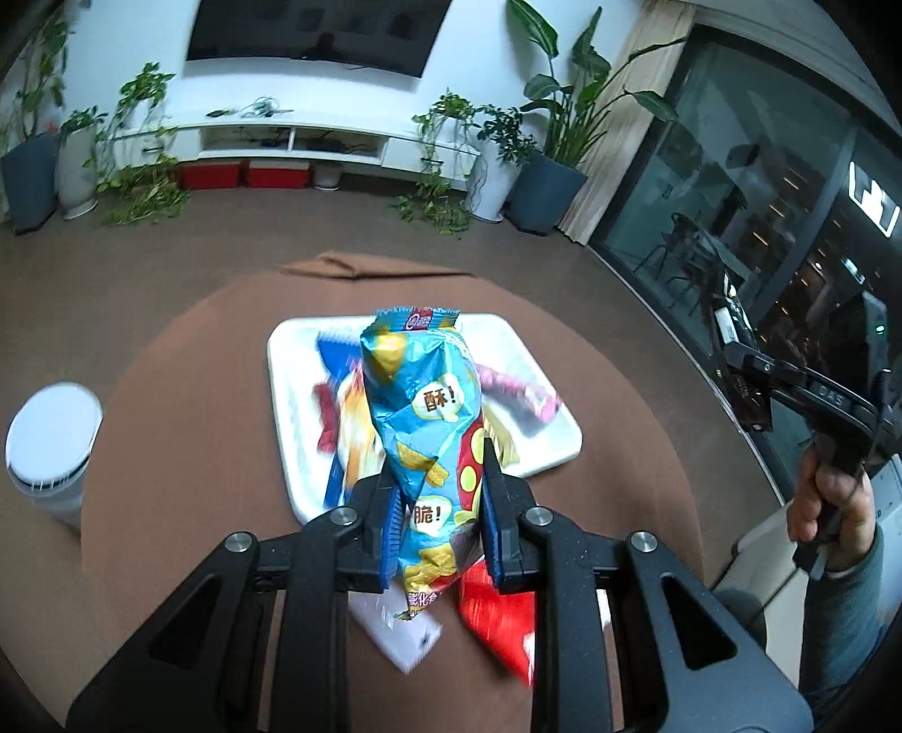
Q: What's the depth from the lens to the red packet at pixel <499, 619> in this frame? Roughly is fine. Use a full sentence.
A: The z-distance from the camera to the red packet at pixel <499, 619> is 21 cm.
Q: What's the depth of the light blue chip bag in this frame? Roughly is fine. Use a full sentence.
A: The z-distance from the camera to the light blue chip bag is 9 cm.
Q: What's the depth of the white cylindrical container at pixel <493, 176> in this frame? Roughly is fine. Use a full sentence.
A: The z-distance from the camera to the white cylindrical container at pixel <493, 176> is 214 cm.
